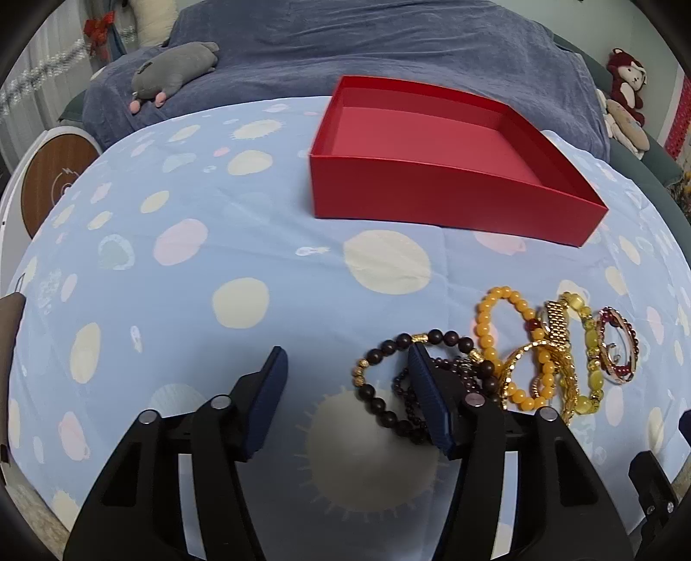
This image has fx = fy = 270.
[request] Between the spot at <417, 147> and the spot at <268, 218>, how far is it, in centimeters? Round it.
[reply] 17
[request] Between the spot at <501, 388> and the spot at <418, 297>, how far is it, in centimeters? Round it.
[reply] 7
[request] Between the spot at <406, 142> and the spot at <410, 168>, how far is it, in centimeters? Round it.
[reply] 14
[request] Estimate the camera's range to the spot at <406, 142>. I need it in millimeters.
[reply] 249
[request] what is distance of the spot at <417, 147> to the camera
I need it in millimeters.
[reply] 243
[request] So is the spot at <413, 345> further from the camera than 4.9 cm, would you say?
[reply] Yep
